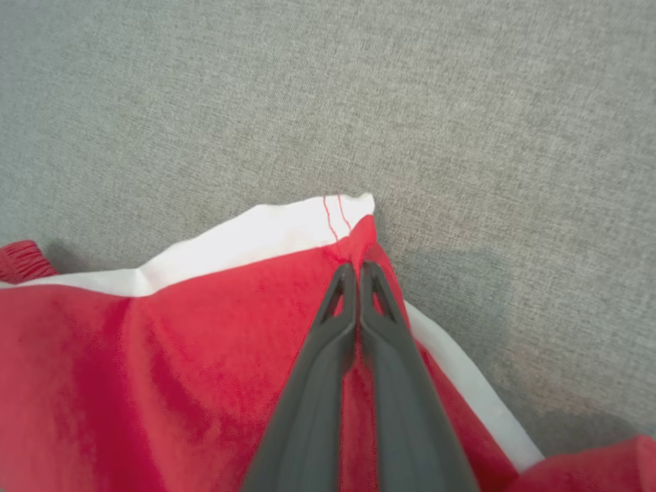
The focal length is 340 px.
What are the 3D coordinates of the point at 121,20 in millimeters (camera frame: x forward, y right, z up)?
(182, -112, 123)

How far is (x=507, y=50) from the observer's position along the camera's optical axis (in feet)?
0.393

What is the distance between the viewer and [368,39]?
5.37 inches

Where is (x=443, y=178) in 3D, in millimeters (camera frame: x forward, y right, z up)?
(124, 43, 25)

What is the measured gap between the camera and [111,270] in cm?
16.8

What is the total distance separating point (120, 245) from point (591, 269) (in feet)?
0.669

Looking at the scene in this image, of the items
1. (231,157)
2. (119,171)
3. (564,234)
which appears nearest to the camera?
(564,234)

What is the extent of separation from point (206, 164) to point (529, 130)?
13.5 cm

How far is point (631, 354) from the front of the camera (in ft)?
0.338

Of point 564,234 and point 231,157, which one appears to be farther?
point 231,157

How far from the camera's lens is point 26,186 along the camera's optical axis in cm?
20.0

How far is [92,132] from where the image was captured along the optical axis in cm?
18.3

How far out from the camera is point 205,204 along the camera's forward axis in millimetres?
157

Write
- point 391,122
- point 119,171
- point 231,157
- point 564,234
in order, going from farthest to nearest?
point 119,171
point 231,157
point 391,122
point 564,234

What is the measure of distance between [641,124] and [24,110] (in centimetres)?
31.0

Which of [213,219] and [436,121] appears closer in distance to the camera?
[436,121]

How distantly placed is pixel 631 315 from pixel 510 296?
0.038 meters

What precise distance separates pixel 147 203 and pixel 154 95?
0.054 m

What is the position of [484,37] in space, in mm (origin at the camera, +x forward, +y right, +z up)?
(123, 59, 79)

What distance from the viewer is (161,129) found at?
0.167 m

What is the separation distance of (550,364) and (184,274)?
142 millimetres

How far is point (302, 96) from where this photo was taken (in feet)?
0.473
